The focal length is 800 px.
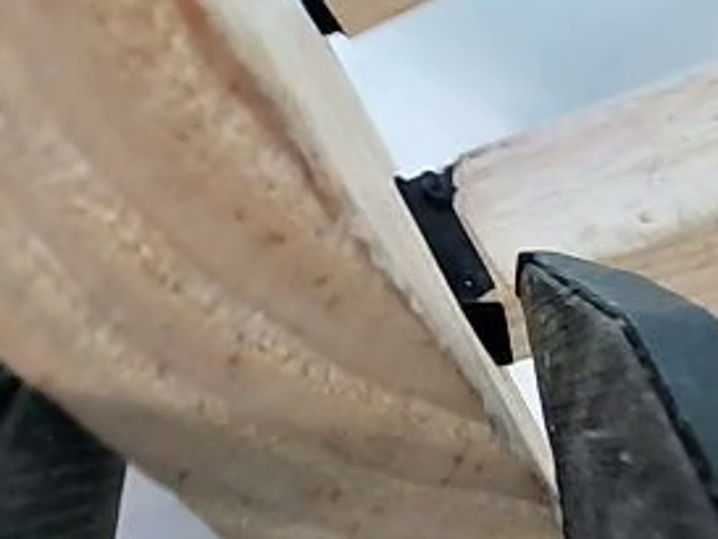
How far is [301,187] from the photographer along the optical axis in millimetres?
62

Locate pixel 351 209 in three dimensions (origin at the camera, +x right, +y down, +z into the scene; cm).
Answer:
(-0.1, -0.5, 6.5)

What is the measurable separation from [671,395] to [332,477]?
0.107ft

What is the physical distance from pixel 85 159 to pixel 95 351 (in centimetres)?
1.6

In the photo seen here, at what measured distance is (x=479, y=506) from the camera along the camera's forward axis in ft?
0.290

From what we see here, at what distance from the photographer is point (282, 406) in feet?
0.235

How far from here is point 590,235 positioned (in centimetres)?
12.6

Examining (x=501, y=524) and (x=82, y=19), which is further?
(x=501, y=524)

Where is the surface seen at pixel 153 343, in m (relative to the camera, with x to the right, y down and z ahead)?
(-0.017, 0.006, 0.065)

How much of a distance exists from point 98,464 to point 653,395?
0.048 meters

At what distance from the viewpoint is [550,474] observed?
0.091 metres

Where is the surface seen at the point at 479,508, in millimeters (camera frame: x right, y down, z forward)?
(13, 26, 89)

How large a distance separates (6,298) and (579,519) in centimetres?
5.4

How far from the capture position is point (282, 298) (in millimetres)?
66

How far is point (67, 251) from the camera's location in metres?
0.060

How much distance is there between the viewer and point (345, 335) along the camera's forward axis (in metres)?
0.070

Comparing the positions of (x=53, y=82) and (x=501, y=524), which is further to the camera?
(x=501, y=524)

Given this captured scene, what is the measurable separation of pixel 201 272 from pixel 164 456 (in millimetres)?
19

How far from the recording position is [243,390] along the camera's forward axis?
70 millimetres
